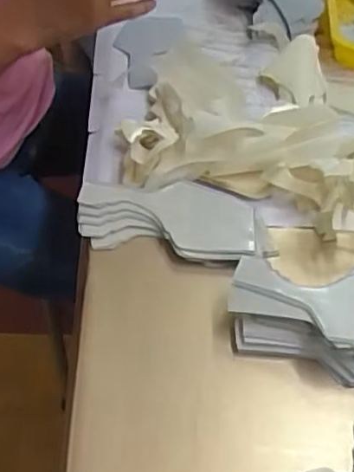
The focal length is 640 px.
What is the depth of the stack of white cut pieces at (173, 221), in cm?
65.8
